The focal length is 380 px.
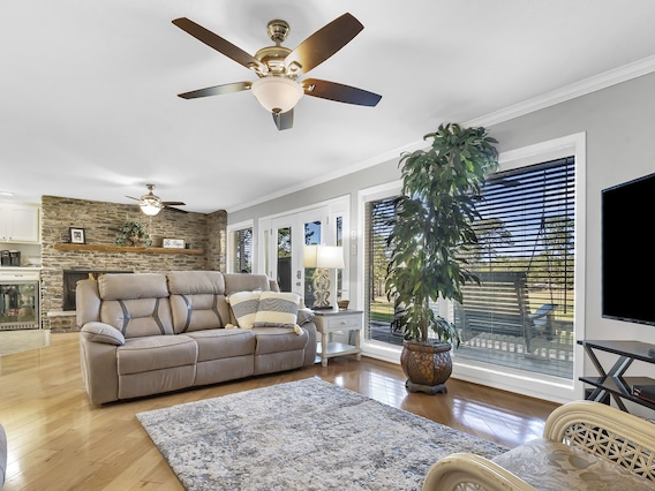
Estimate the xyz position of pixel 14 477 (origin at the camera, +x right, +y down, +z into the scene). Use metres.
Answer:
(-1.61, 1.19, 1.88)

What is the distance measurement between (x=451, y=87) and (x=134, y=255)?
7.03m

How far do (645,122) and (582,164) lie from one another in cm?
42

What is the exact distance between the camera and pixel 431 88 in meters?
2.93

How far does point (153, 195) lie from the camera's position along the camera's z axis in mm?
5992

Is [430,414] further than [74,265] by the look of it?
No

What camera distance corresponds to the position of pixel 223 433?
2383 mm

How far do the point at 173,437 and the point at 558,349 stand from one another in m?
2.94

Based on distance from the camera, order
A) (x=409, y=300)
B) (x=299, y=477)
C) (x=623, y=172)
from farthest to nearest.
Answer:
1. (x=409, y=300)
2. (x=623, y=172)
3. (x=299, y=477)

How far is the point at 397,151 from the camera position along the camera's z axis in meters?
4.31

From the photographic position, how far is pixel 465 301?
3760 mm

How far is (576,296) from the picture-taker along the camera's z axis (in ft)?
9.57

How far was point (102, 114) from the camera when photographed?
3.28 metres

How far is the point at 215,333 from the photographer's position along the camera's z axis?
3.59m

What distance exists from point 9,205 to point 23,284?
5.04 feet

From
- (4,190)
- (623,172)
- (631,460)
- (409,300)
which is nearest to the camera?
(631,460)

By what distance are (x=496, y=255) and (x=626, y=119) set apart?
137 cm

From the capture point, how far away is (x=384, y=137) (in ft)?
13.0

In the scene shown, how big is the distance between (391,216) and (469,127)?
52.1 inches

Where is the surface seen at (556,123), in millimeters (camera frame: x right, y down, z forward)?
(1806, -963, 3082)

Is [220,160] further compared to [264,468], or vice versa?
[220,160]

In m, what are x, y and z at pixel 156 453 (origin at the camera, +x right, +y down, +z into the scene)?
(-0.99, 1.21, 2.16)

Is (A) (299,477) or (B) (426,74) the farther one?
(B) (426,74)
